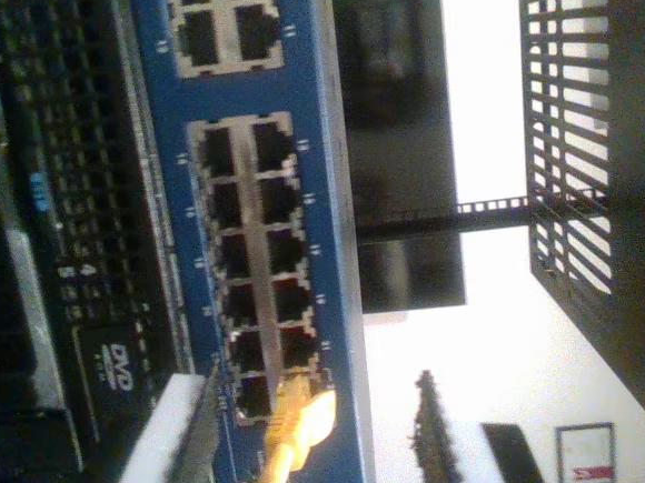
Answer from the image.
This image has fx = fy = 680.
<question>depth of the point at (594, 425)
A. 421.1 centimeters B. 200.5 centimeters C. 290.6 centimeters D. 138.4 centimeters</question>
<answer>C</answer>
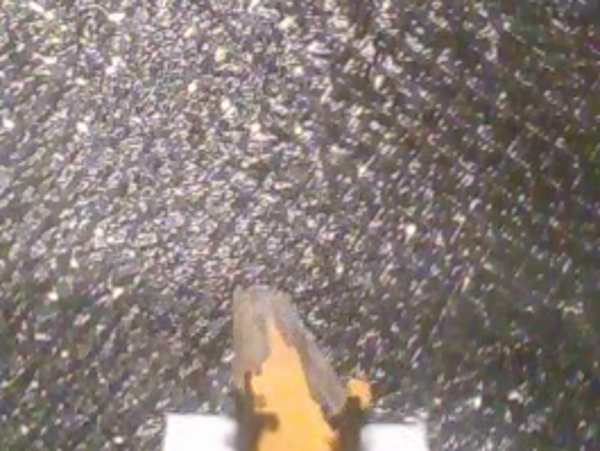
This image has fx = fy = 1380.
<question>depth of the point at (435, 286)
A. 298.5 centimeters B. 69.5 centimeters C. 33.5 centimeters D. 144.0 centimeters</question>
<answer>C</answer>
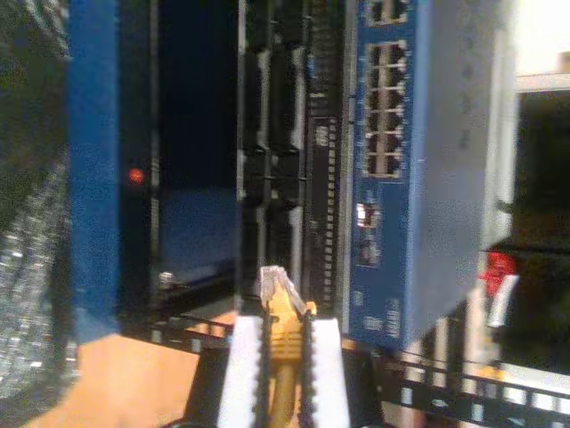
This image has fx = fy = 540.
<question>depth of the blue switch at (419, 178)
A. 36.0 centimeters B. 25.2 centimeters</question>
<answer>A</answer>
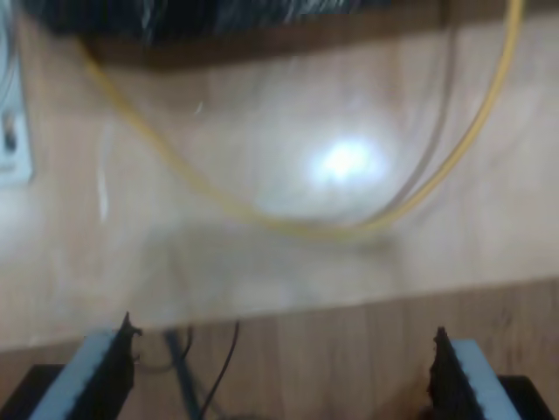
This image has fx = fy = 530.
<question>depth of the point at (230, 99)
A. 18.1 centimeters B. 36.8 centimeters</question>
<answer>B</answer>
